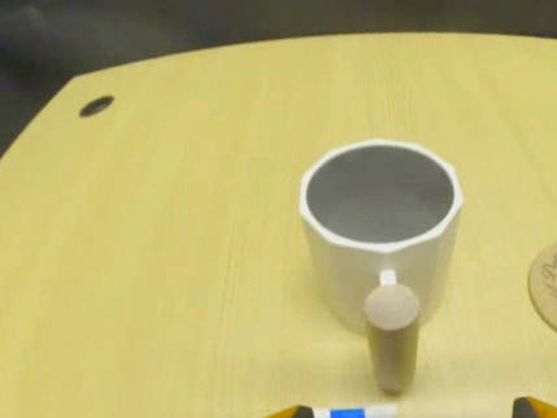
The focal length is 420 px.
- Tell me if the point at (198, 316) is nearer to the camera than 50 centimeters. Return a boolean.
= True
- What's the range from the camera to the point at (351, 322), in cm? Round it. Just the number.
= 23
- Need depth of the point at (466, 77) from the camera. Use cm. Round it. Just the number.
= 45
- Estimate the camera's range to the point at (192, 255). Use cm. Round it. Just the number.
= 31
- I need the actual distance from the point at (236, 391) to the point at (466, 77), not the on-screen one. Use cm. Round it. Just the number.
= 45
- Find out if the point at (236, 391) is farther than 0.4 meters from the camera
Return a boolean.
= False
